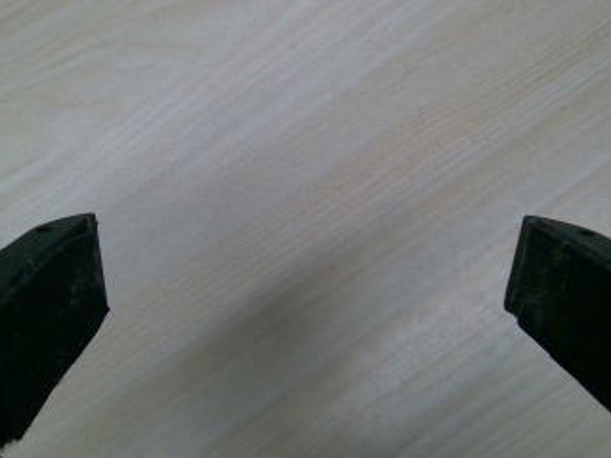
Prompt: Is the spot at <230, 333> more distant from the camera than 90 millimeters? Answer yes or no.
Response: Yes

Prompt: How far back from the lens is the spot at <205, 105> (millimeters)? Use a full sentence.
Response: The spot at <205, 105> lies at roughly 162 millimeters from the camera.

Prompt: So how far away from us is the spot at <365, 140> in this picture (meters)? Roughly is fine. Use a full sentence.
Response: In camera coordinates, the spot at <365, 140> has a depth of 0.17 meters.

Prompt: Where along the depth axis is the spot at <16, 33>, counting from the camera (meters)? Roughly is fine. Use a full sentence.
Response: In camera coordinates, the spot at <16, 33> has a depth of 0.16 meters.

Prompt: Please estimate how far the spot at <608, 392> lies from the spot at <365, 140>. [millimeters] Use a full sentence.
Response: The real-world distance between the spot at <608, 392> and the spot at <365, 140> is approximately 114 millimeters.

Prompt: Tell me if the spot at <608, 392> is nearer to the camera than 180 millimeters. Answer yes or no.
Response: Yes

